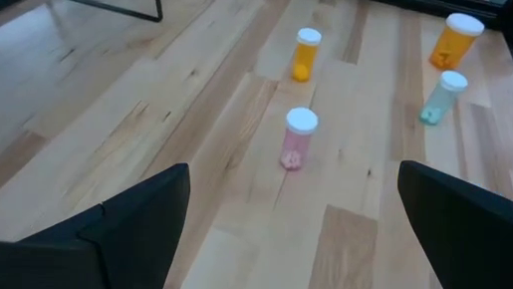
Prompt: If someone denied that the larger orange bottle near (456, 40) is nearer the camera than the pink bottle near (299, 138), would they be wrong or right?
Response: Right

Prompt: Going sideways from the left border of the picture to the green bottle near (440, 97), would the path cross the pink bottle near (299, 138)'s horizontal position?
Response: Yes

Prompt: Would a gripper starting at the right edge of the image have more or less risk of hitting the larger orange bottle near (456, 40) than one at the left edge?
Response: More

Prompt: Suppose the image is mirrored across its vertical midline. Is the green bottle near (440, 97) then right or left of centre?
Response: Left

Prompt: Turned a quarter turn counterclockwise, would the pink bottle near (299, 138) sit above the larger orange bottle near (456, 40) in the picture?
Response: No

